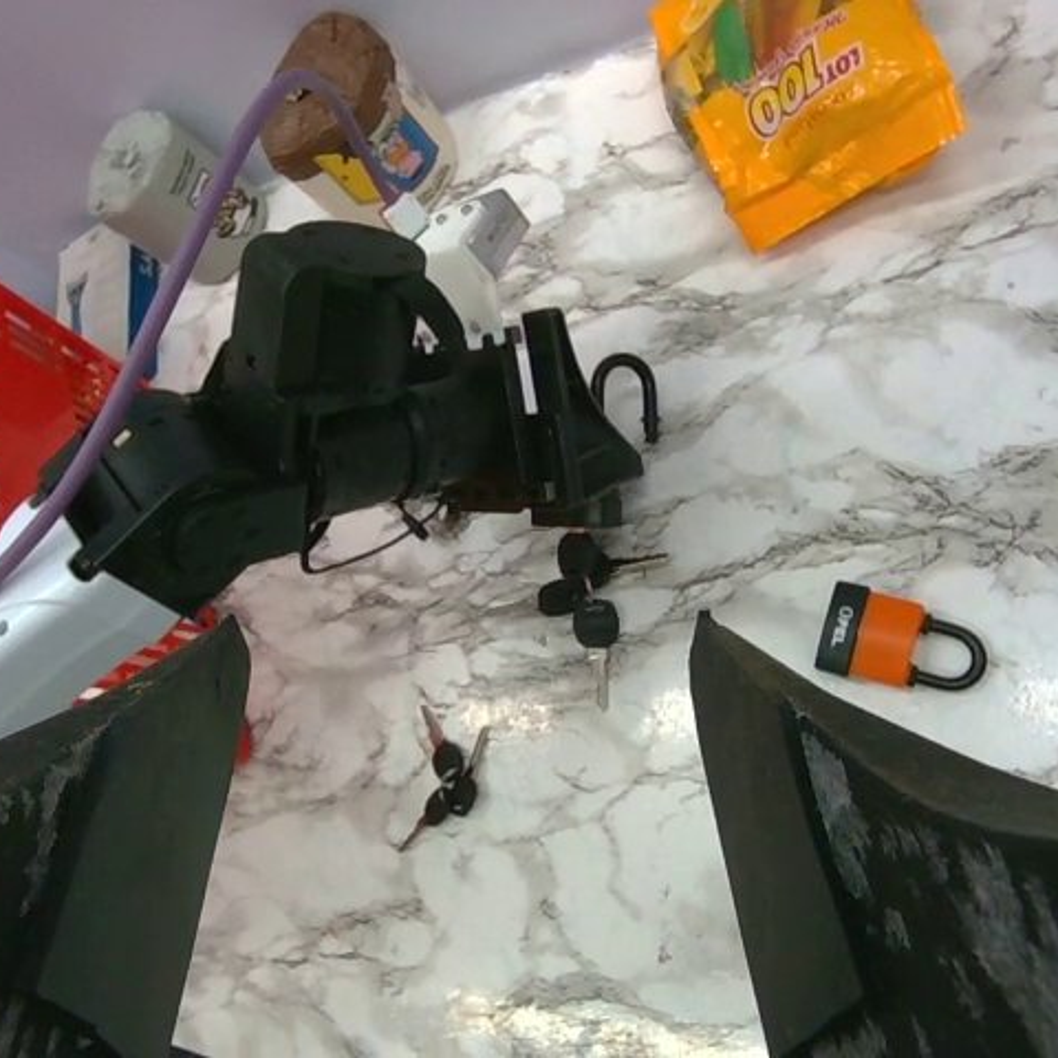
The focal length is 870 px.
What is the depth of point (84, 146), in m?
0.78
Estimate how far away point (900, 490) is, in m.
0.45
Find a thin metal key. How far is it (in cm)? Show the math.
Position in the image: (596, 618)
Edge pixels: (597, 600), (597, 704)
Size in pixels = 704 - 600 = 104 px
Real size ~ 6.0 cm
Distance from the camera = focal length * real size / size in pixels = 870 * 6.0 / 104 = 50.2 cm
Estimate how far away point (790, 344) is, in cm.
49.8
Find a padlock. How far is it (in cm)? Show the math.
Position in the image: (871, 638)
Edge pixels: (895, 683), (916, 604)
Size in pixels = sqrt((916 - 895)**2 + (683 - 604)**2) = 82 px
Real size ~ 3.9 cm
Distance from the camera = focal length * real size / size in pixels = 870 * 3.9 / 82 = 41.4 cm
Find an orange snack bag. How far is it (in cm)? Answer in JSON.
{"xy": [807, 100], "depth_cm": 46.3}
